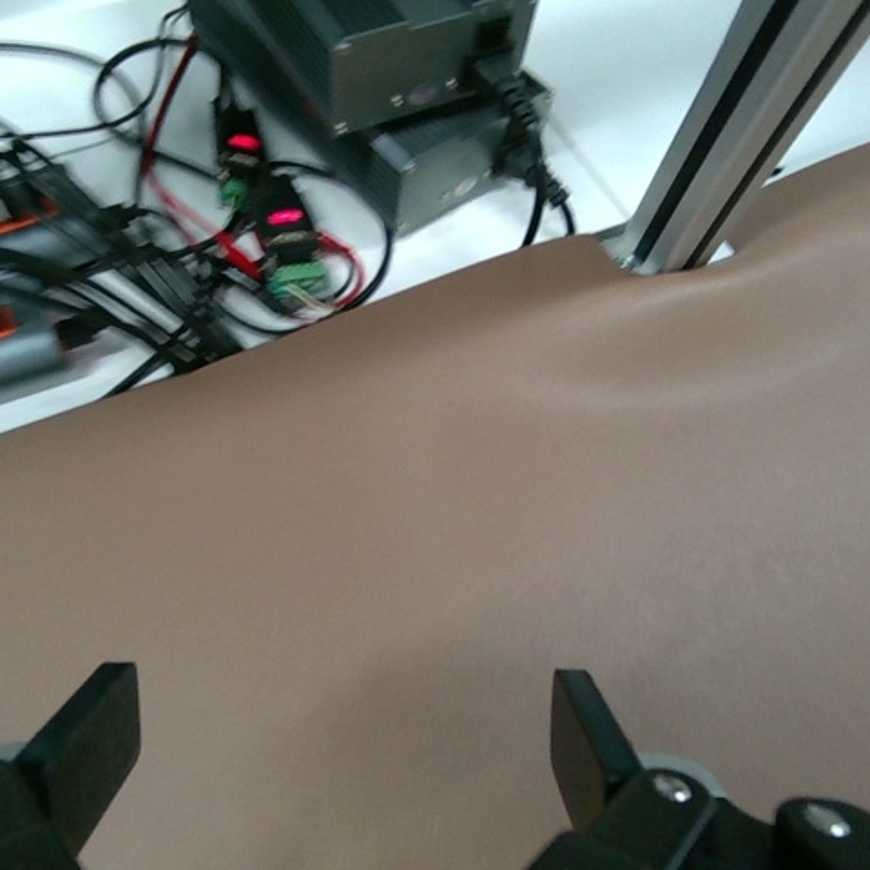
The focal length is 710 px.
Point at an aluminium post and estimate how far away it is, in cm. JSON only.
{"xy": [747, 125], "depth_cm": 31.9}
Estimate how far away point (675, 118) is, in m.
0.513
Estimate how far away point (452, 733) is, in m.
0.300
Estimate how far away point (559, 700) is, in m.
0.143
